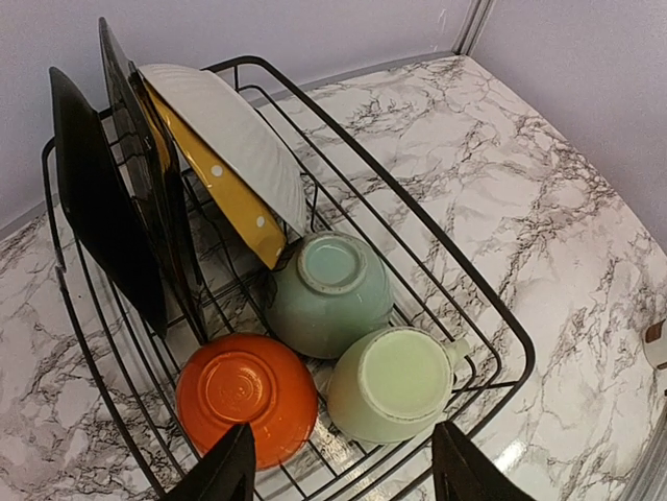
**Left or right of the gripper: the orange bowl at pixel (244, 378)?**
left

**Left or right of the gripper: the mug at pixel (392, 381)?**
right

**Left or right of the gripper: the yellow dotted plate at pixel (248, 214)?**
left

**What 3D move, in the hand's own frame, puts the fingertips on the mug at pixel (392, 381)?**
1.1 inches to the right, 2.1 inches down, 3.2 inches forward

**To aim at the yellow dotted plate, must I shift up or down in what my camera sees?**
up

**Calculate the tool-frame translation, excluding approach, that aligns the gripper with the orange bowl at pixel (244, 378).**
2.6 inches to the left, 3.2 inches down

